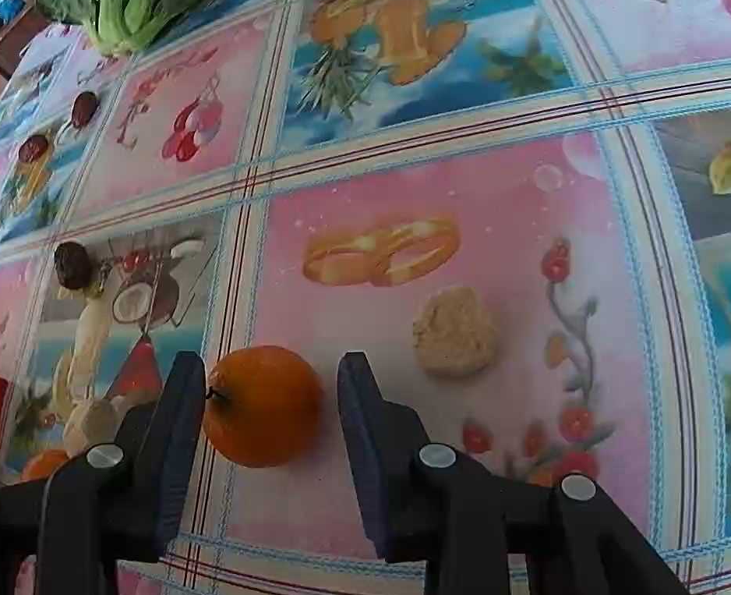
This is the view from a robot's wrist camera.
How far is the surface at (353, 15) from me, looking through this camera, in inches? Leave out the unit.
8.5

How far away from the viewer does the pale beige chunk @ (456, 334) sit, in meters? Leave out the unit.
0.124

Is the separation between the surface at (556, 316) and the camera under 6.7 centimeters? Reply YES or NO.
NO

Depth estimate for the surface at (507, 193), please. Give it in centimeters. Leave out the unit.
14.7

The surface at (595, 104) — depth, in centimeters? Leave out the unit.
14.5

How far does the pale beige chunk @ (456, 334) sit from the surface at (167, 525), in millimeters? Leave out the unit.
83

